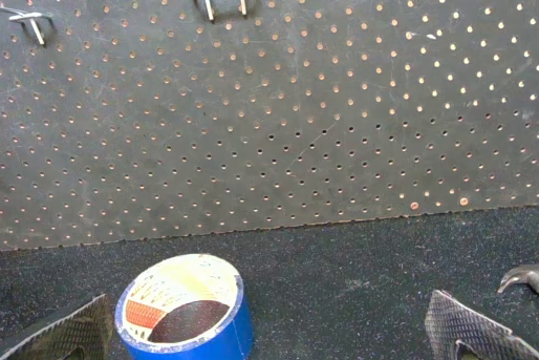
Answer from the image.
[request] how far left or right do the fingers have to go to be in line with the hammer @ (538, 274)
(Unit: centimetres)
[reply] Something like 20.6 centimetres to the right.
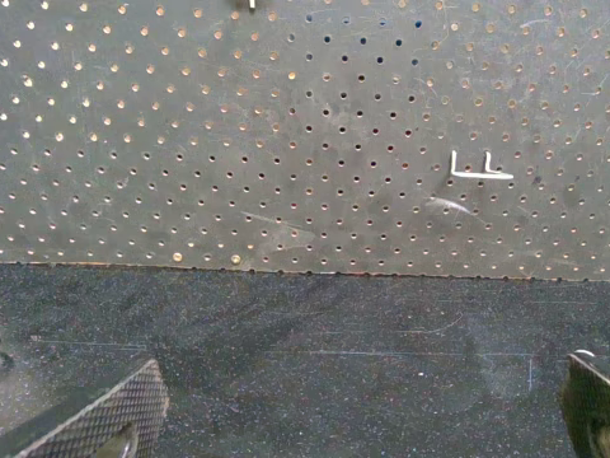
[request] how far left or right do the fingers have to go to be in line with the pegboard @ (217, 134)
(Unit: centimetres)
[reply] Something like 12.1 centimetres to the left.
